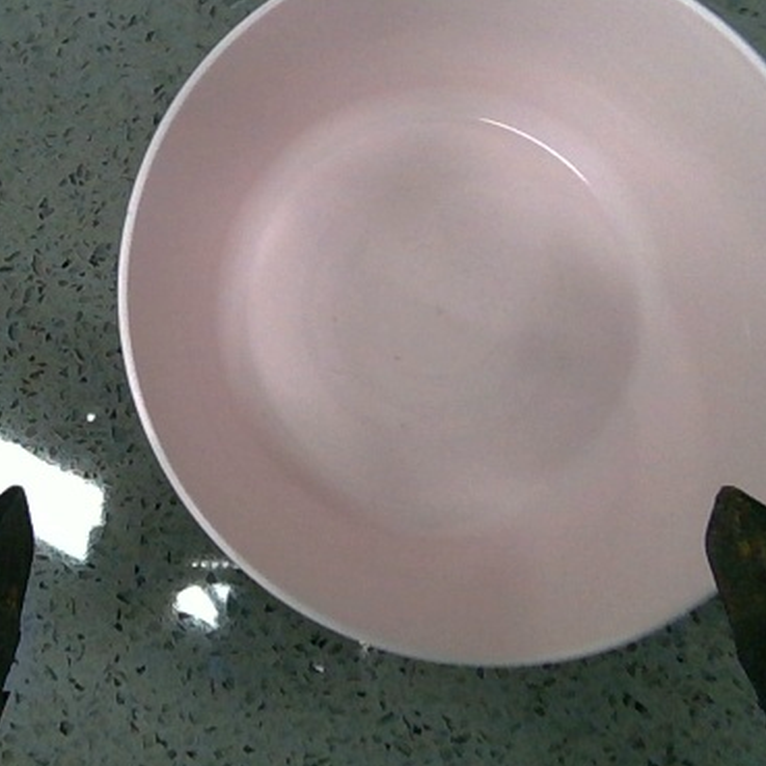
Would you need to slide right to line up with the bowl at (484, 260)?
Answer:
yes
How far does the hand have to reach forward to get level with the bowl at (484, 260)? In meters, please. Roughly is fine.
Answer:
0.08 meters.
